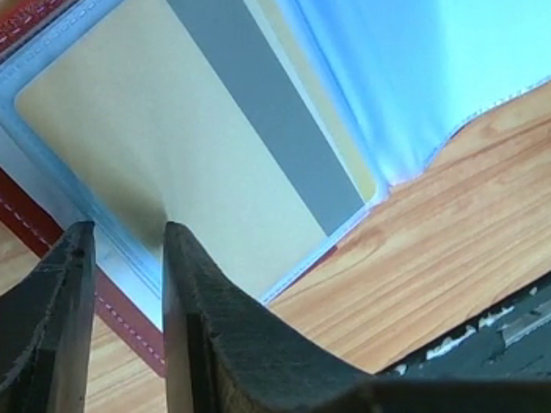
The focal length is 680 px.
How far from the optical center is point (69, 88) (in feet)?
0.407

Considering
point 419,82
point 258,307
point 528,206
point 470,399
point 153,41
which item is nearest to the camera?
point 470,399

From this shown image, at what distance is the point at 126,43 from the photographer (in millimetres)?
126

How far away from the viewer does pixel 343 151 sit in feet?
0.557

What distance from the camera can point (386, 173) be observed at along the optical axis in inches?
7.26

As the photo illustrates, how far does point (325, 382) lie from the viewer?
7.3 centimetres

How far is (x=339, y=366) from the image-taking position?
0.081 meters

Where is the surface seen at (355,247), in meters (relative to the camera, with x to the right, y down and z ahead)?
(0.022, 0.011, 0.205)

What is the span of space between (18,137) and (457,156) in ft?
0.442

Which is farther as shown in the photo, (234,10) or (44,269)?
(234,10)

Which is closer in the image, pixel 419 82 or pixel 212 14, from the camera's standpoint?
pixel 212 14

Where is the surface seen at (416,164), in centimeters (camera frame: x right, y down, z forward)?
(3.5, -1.1, 18.7)

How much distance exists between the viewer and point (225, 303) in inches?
3.88

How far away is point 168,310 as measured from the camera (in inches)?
4.58

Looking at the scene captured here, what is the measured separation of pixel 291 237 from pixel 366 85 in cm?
4.1

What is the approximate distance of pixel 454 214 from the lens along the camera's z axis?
22.4 centimetres

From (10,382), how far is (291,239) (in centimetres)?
11.6

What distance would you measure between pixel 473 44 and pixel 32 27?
110mm

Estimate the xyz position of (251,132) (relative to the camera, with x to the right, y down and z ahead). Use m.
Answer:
(-0.006, -0.016, 0.152)

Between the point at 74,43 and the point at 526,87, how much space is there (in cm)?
12.5

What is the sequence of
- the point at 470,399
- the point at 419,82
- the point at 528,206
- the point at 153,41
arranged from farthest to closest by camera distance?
the point at 528,206 → the point at 419,82 → the point at 153,41 → the point at 470,399

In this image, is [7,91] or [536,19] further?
[536,19]

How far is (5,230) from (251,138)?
5.8 cm
